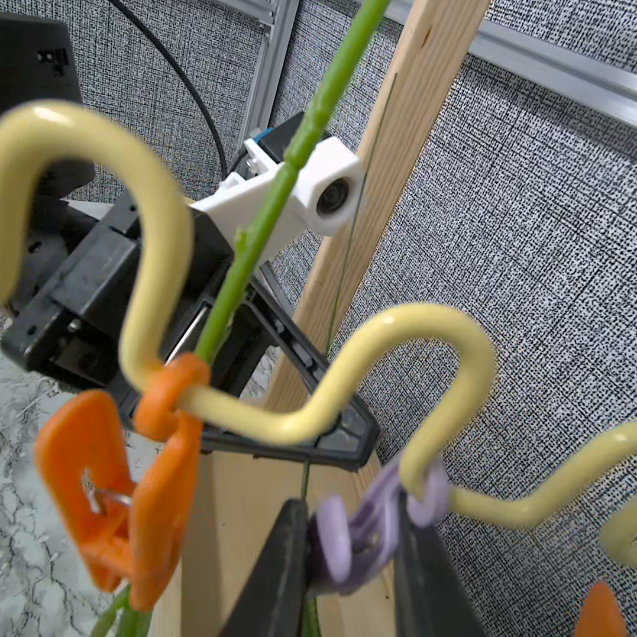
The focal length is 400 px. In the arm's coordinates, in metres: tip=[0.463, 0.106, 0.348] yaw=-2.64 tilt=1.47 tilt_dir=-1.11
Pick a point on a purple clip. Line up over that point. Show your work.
Purple clip: at (343, 555)
Where the gripper would land: (350, 525)
Error right in the picture ≈ -0.003 m
Error up in the picture ≈ -0.010 m
Picture right, in the arm's axes = (cos(yaw), sin(yaw)) = (cos(-2.64), sin(-2.64)) = (-0.877, -0.481)
Picture up, in the arm's axes = (-sin(yaw), cos(yaw)) = (0.481, -0.877)
Move = error right · picture right + error up · picture up = -0.003 · (-0.877, -0.481) + (-0.010) · (0.481, -0.877) = (-0.002, 0.010) m
New position = tip + move = (0.463, 0.106) + (-0.002, 0.010) = (0.461, 0.116) m
Length of the move = √((-0.002)² + 0.010²) = 0.010 m
Lined up already (within 0.02 m)? 0.010 < 0.02, so yes
